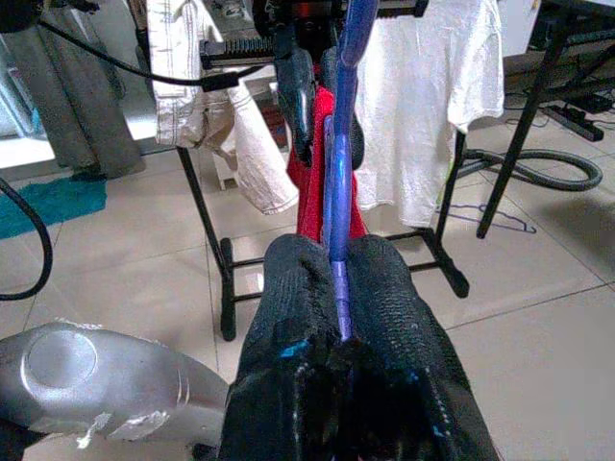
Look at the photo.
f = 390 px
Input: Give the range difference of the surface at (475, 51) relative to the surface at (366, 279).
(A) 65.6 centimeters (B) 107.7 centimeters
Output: A
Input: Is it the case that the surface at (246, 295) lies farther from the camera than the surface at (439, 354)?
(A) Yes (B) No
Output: A
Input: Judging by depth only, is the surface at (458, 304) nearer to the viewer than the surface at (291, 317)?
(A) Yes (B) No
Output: B
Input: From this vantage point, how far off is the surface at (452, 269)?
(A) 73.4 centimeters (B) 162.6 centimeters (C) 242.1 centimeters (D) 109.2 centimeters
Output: D
